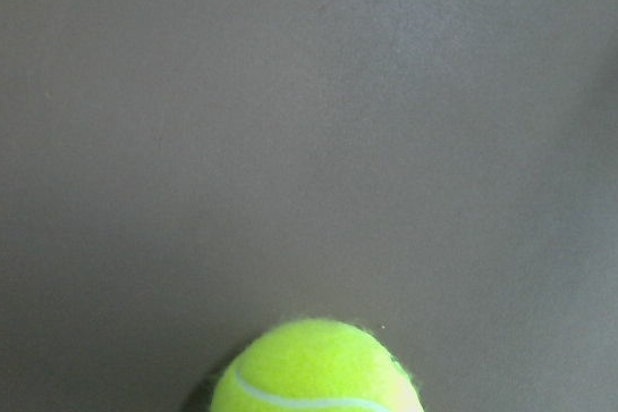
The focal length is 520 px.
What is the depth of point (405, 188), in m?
0.206
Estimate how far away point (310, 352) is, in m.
0.155
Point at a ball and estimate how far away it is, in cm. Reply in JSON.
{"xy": [314, 400], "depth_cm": 14.0}
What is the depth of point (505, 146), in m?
0.211
